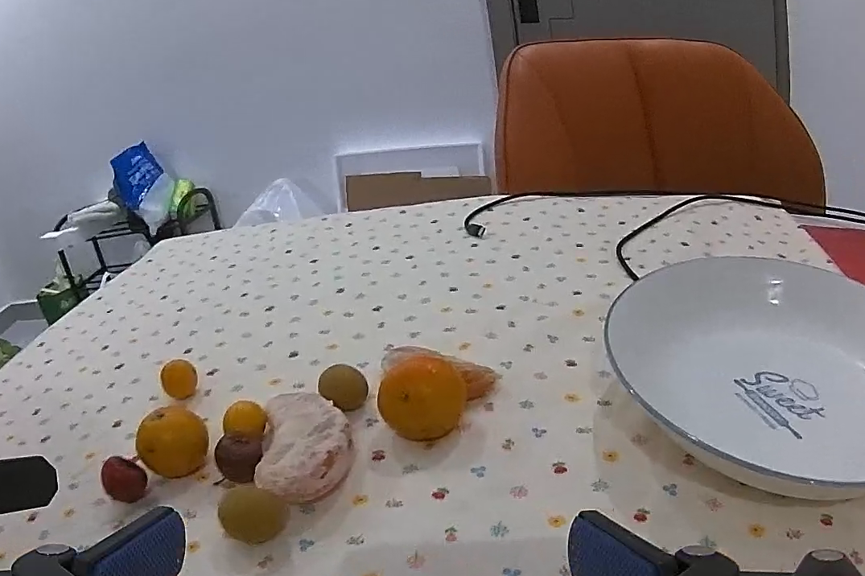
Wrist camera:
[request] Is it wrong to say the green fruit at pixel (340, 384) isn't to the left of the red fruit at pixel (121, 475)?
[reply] No
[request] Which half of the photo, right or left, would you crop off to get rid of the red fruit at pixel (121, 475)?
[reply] Left
